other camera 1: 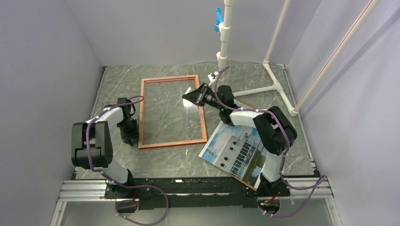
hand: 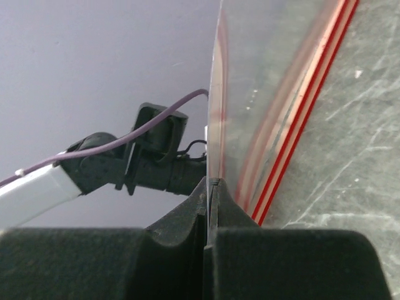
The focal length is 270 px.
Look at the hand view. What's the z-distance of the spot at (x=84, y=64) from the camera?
The depth is 23.8 inches.
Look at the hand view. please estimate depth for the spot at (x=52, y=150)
It's 26.1 inches away.
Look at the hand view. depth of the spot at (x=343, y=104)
Roughly 12.9 inches.
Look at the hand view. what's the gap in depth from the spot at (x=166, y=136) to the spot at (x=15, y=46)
Estimated 7.8 inches.
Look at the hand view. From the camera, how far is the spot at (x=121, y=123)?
It's about 26.0 inches away.
